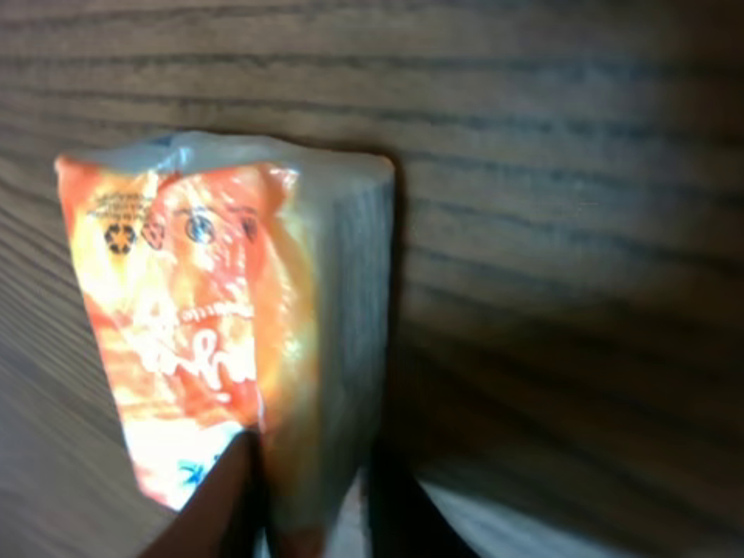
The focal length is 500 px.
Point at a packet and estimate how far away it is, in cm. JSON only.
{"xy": [230, 225], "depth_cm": 6.7}
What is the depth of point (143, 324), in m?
0.084
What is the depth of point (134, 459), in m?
0.102
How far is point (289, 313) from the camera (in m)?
0.066
